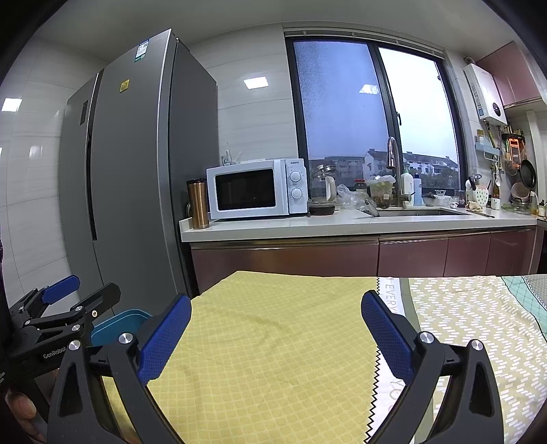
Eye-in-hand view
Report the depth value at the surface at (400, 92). 43.8 inches
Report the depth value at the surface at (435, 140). 46.4 inches
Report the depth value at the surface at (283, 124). 45.9 inches
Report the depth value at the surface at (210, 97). 40.8 inches
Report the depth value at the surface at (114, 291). 5.2 inches
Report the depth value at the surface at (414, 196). 43.4 inches
